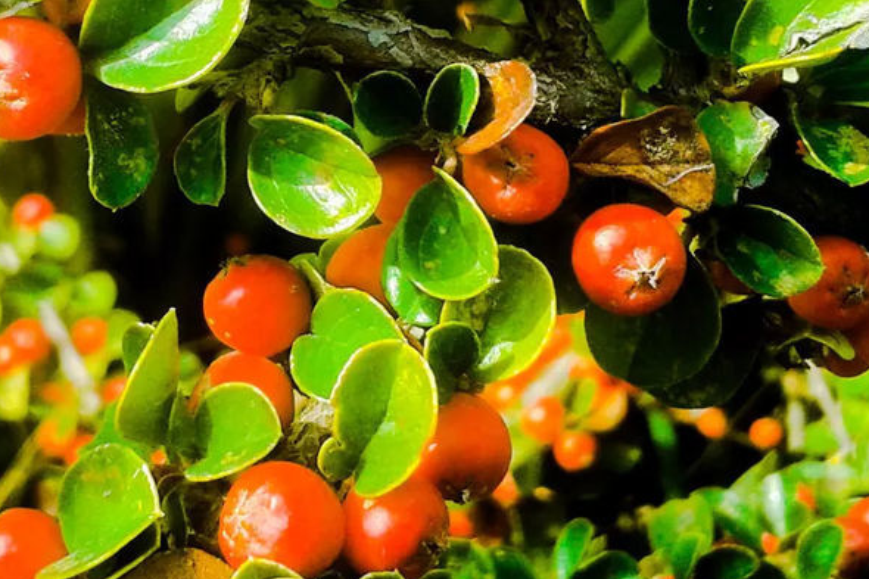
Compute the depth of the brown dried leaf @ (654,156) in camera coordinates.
8.6 centimetres.

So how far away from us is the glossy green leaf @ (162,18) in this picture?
7.9 centimetres.

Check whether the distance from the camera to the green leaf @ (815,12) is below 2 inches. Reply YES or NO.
NO.

